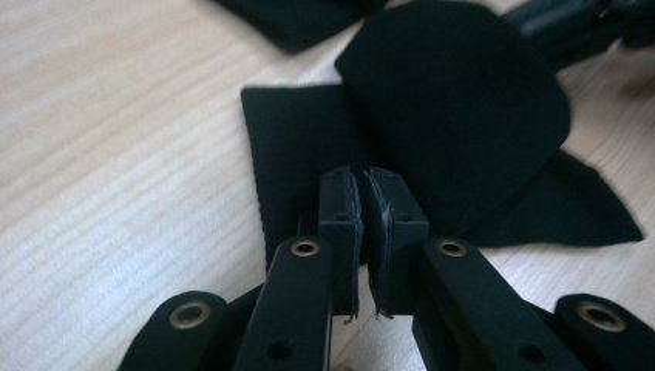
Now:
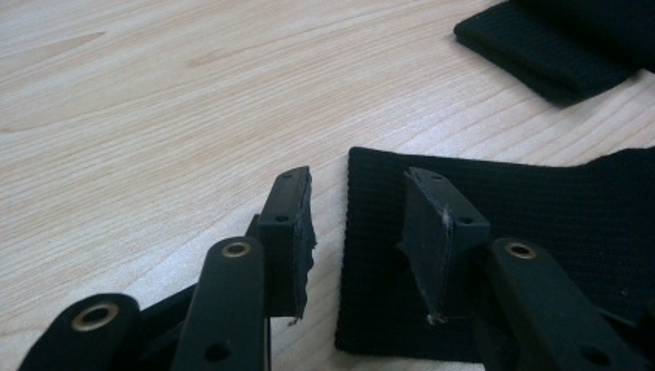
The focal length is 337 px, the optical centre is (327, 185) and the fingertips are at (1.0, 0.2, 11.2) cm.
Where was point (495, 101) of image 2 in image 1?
[226, 55]
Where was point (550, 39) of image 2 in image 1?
out of view
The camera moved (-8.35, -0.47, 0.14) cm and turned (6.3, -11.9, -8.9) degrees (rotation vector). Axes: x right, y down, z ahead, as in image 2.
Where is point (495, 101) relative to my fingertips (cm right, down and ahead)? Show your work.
Match in image 1: (226, 55)
Lens distortion: small
Corrected for the turn = (226, 55) rotated by (-6.3, 11.9, 8.9) degrees = (318, 92)
Disparity in x = 318 - 495 = -177 px
Pixels from centre = 318 - 327 = -9 px
Depth = (focal length * move right - pixels from centre * move ahead) / disparity = (337 * (-8.35) - (-9) * 0.14) / (-177) = (-2813.95 - (-1.26)) / (-177) = -2812.69 / (-177) = 15.9 cm
Right of the camera = (x - centre x) * depth / focal length = (495 - 327) * 15.9 / 337 = 7.9 cm
Down from the camera = (y - centre y) * depth / focal length = (101 - 185) * 15.9 / 337 = -4.0 cm
Offset = (right, down, depth) - fingertips = (7.9, -4.0, 15.9) - (1.0, 0.2, 11.2) = (6.9, -4.2, 4.7) cm
Would the fingertips close on that exact spot? no
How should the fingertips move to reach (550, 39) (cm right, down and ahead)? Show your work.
Match in image 1: out of view, so can't triangulate
Estimated depth ~ 17.0 cm
Right of the camera ~ 11.4 cm
Down from the camera ~ -7.5 cm
Offset = (right, down, depth) - fingertips = (11.4, -7.5, 17.0) - (1.0, 0.2, 11.2) = (10.4, -7.7, 5.8) cm
Would the fingertips close on that exact spot? no
